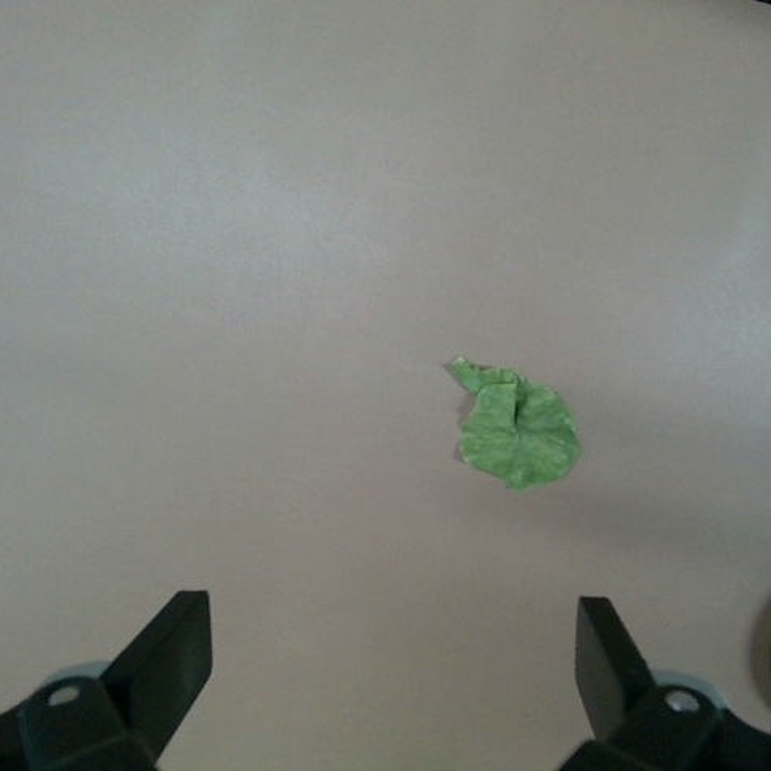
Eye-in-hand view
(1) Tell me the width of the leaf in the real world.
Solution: 10.7 centimeters
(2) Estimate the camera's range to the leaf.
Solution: 59.9 centimeters
